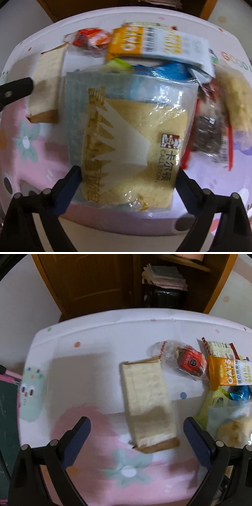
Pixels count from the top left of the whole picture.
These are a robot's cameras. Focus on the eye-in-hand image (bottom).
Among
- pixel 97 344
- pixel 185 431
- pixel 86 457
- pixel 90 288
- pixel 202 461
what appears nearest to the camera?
pixel 202 461

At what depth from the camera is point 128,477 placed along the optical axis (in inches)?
4.89

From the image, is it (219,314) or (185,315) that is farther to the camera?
(219,314)

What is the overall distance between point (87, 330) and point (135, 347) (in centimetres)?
9.8

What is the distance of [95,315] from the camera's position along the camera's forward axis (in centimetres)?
24.3

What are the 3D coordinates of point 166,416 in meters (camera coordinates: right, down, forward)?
(0.054, 0.048, 0.147)

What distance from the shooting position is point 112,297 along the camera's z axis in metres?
1.038

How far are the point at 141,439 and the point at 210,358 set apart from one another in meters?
0.163

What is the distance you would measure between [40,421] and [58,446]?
139 mm

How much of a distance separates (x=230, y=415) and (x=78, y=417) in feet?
0.698

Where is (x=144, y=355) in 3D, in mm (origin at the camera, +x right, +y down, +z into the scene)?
(27, -37, 176)

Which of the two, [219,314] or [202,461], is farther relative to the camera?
[219,314]

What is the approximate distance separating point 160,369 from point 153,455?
0.401 feet

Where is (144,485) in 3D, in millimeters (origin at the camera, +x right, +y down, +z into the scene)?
(23, 148, 118)

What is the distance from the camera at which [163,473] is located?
12.2cm

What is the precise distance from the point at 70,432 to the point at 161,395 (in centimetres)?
12.1

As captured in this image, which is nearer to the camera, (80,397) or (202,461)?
(202,461)

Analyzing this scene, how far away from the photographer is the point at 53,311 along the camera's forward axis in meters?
0.948

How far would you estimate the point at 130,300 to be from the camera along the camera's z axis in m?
1.091

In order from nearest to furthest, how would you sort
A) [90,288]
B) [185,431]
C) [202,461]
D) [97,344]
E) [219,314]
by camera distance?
[202,461], [185,431], [97,344], [219,314], [90,288]

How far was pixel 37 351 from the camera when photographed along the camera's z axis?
20.4cm

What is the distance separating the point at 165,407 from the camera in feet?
0.494

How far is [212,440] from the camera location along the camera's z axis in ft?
0.202
